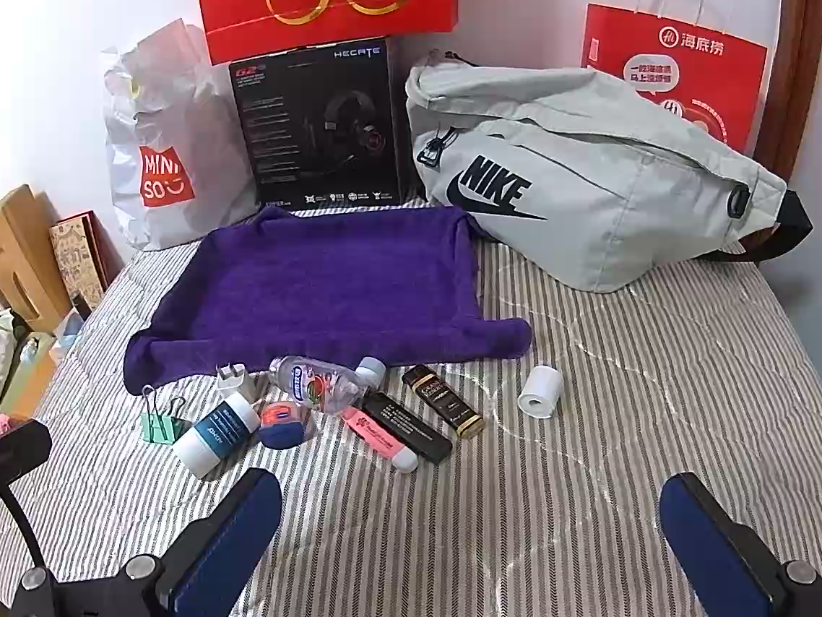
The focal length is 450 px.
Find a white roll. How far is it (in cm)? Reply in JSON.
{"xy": [540, 391], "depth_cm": 33.4}
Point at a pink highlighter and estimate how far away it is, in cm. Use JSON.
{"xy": [376, 434], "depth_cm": 32.6}
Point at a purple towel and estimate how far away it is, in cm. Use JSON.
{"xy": [333, 296], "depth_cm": 44.7}
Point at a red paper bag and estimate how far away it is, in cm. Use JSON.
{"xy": [676, 72], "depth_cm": 41.9}
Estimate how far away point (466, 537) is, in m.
0.280
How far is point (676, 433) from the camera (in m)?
0.334
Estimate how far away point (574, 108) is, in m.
0.396
